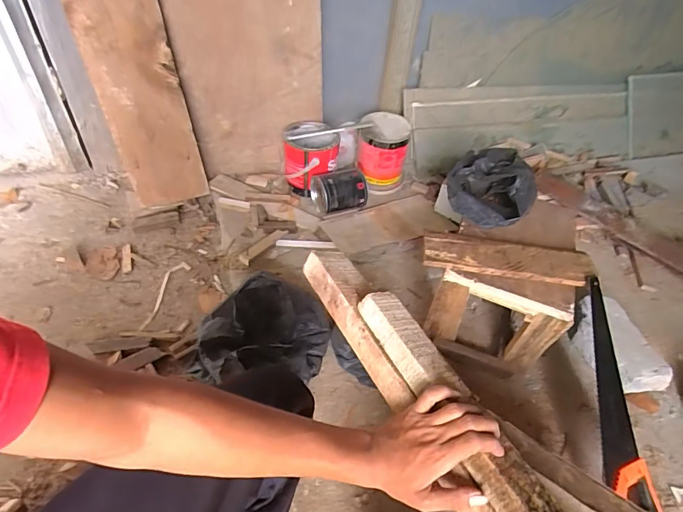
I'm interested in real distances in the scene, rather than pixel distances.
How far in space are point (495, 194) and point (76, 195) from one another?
110.7 cm

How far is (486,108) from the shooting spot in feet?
4.352

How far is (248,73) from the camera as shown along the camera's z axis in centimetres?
106.5

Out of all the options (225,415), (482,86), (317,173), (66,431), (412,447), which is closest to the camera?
(66,431)

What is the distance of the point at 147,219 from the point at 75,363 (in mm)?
869

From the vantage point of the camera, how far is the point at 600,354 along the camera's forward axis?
2.228 feet

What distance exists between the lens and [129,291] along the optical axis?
956mm

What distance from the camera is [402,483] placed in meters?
0.431

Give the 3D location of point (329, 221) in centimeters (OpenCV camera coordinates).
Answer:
(-3.1, -9.2, 109.7)

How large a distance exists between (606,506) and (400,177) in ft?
3.129

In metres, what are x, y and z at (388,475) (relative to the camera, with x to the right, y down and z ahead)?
(0.051, 0.234, 0.438)

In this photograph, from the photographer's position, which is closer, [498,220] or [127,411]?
[127,411]

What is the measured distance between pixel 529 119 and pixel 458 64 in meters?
0.320

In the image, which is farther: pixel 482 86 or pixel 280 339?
pixel 482 86

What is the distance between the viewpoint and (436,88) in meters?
1.276

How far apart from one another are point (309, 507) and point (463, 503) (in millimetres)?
328

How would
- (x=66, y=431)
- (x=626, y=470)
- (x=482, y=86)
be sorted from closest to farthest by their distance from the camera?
(x=66, y=431)
(x=626, y=470)
(x=482, y=86)

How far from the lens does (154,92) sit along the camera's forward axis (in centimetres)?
100.6

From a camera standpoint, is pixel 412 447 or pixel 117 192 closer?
pixel 412 447

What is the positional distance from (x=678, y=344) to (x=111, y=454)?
1.118 meters

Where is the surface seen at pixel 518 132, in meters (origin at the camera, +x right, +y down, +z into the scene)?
(0.601, -0.417, 1.373)

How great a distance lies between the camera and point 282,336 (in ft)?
2.735

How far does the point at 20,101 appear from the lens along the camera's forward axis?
41.88 inches
